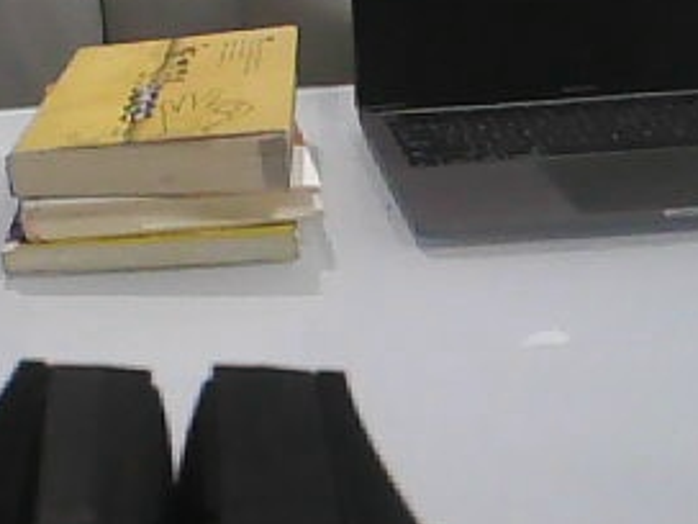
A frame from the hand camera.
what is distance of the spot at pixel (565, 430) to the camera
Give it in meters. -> 0.503 meters.
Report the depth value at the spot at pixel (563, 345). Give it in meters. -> 0.564 meters.
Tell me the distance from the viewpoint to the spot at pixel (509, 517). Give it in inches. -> 17.8 inches.
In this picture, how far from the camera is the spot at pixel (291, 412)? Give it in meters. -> 0.108 meters.
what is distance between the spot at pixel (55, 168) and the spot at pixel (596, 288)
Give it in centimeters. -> 26.8 centimeters.
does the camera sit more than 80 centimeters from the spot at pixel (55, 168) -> No.
